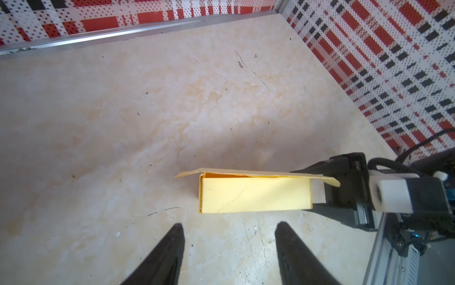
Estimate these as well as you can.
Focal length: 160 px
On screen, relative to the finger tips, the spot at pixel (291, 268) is lower.
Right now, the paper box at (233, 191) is 10 cm from the gripper tips.
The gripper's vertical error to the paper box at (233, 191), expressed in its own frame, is 5 cm down.
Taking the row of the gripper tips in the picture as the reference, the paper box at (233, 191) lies above it.
